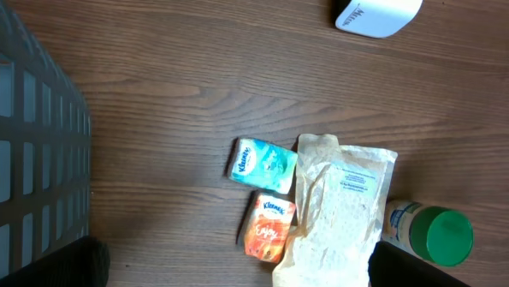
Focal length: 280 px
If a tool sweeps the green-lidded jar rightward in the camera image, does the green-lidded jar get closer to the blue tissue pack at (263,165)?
No.
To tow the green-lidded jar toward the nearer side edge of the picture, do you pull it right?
Yes.
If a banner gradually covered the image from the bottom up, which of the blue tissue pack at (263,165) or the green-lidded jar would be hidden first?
The green-lidded jar.
